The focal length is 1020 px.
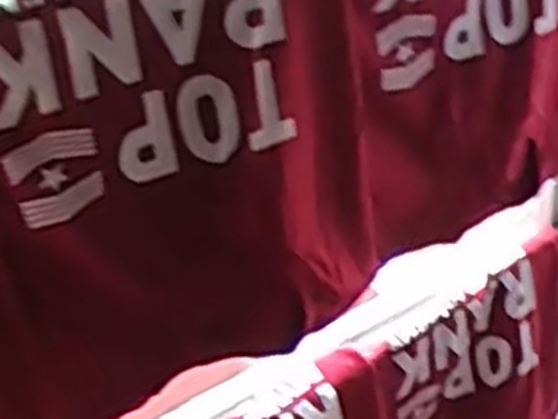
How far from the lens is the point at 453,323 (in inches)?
46.26

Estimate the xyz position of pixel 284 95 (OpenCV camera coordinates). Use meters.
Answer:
(0.004, -0.090, 0.808)

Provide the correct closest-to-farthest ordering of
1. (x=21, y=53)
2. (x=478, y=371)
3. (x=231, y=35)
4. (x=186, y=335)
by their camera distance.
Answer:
(x=21, y=53), (x=231, y=35), (x=186, y=335), (x=478, y=371)

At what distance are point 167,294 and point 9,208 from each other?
0.16 metres

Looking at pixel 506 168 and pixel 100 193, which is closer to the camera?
pixel 100 193

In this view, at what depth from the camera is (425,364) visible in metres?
1.15

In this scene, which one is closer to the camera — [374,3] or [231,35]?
[231,35]

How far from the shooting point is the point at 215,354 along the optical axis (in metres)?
0.86

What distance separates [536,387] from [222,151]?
2.201ft

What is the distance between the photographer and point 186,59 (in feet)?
2.46

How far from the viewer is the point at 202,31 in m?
0.74

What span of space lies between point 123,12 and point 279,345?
1.073ft

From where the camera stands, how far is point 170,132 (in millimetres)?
769

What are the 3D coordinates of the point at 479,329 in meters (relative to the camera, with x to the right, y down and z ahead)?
(0.239, 0.143, 1.205)

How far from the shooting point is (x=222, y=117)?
782mm

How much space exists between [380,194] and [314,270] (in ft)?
0.48

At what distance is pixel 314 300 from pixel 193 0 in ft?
0.90

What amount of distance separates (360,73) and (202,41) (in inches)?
6.36

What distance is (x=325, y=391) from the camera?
1.07m

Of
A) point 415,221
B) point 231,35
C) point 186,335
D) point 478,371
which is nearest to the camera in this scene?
point 231,35

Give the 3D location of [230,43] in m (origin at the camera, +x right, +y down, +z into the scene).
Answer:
(-0.035, -0.121, 0.750)

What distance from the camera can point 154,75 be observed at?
73.6cm

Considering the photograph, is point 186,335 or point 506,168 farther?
point 506,168
